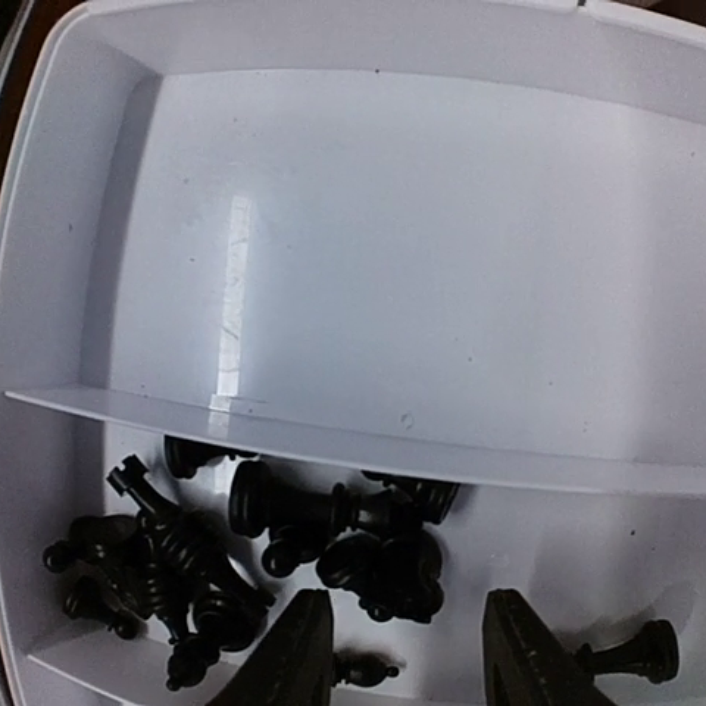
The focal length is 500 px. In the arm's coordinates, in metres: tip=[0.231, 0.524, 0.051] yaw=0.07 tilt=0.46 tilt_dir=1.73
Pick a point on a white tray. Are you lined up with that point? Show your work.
White tray: at (505, 249)
Going straight down, the gripper lands at: (411, 583)
Error right in the picture ≈ 0.025 m
Error up in the picture ≈ 0.080 m
Picture right, in the arm's axes = (cos(yaw), sin(yaw)) = (cos(0.07), sin(0.07)) = (0.998, 0.070)
Picture up, in the arm's axes = (-sin(yaw), cos(yaw)) = (-0.070, 0.998)
Move = error right · picture right + error up · picture up = 0.025 · (0.998, 0.070) + 0.080 · (-0.070, 0.998) = (0.019, 0.082) m
Goal = tip + move = (0.231, 0.524) + (0.019, 0.082) = (0.250, 0.606) m
Distance to move = √(0.019² + 0.082²) = 0.084 m
Lined up (within 0.02 m)? 0.084 ≥ 0.02, so no
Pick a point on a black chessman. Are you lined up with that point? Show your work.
Black chessman: at (84, 603)
Going straight down, the gripper lands at: (411, 583)
Error right in the picture ≈ -0.100 m
Error up in the picture ≈ -0.020 m
Picture right, in the arm's axes = (cos(yaw), sin(yaw)) = (cos(0.07), sin(0.07)) = (0.998, 0.070)
Picture up, in the arm's axes = (-sin(yaw), cos(yaw)) = (-0.070, 0.998)
Move = error right · picture right + error up · picture up = -0.100 · (0.998, 0.070) + (-0.020) · (-0.070, 0.998) = (-0.098, -0.027) m
Goal = tip + move = (0.231, 0.524) + (-0.098, -0.027) = (0.133, 0.497) m
Distance to move = √((-0.098)² + (-0.027)²) = 0.102 m
Lined up (within 0.02 m)? 0.102 ≥ 0.02, so no
